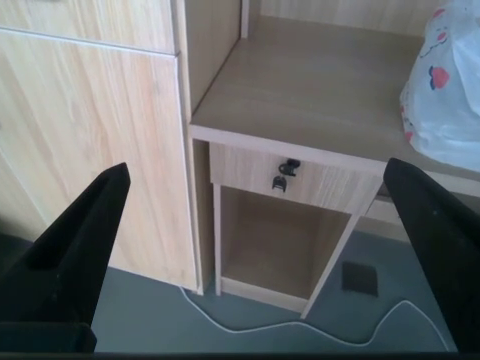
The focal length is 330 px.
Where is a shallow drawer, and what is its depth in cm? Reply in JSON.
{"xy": [332, 188], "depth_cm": 56.6}
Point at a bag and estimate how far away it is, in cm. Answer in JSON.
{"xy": [472, 95], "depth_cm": 39.3}
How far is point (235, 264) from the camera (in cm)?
98.2
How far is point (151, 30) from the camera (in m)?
0.434
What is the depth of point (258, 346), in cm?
95.0
